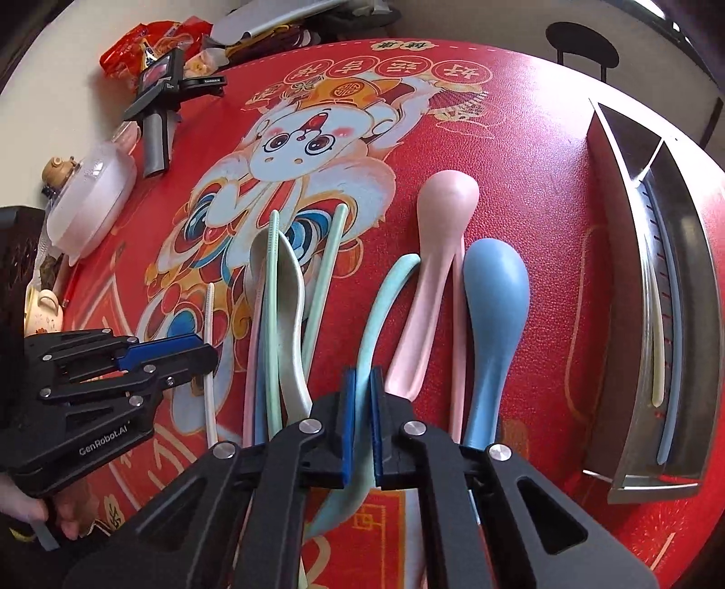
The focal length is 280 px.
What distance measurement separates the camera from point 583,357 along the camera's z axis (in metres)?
0.11

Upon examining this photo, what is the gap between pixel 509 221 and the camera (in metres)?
0.15

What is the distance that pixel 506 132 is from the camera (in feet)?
0.58

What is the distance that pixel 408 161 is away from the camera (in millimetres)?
183

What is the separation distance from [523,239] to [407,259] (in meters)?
0.07

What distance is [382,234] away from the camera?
165mm

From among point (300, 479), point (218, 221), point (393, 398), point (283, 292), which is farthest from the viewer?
point (218, 221)

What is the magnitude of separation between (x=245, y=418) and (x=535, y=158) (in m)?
0.26

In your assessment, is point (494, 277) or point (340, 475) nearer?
point (340, 475)

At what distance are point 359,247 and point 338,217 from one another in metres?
0.03

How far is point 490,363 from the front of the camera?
4.56 inches

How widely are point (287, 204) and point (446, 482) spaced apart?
196 millimetres

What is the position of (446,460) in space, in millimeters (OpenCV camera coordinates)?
(23, 43, 64)

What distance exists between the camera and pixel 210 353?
14.9cm

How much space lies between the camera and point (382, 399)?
0.321 ft

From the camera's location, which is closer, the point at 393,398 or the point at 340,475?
the point at 340,475

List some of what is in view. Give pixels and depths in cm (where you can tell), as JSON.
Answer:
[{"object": "pink spoon", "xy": [442, 226], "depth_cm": 14.1}, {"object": "lidded white dish", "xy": [94, 194]}, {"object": "metal tray", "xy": [635, 190]}, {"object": "blue spoon", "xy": [493, 308], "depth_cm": 11.8}, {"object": "grey-green spoon", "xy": [283, 290], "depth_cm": 14.7}, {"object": "mint green spoon", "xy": [378, 312], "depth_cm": 13.0}]

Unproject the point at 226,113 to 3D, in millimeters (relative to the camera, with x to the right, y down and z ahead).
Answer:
(-198, -279, 308)
